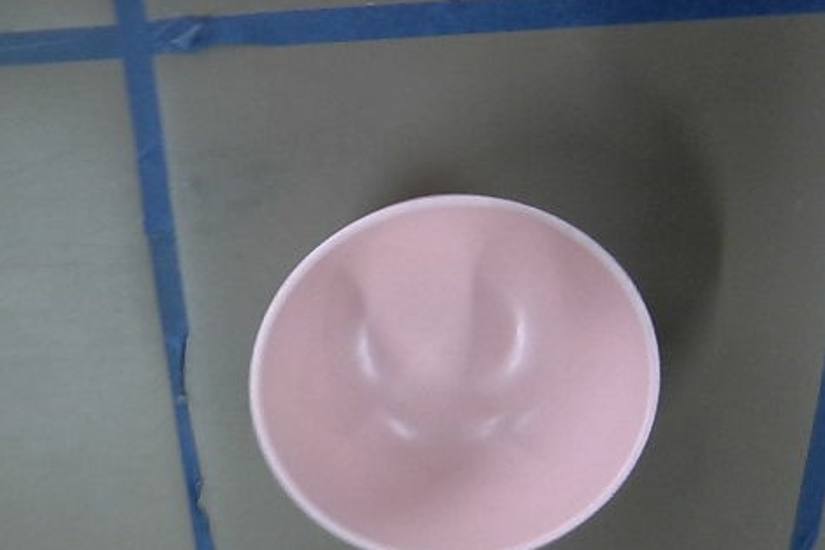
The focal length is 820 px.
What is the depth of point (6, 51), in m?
0.260
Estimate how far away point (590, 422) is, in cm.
26.3
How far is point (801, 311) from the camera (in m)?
0.283
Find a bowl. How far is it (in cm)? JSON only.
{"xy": [454, 371], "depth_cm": 29.3}
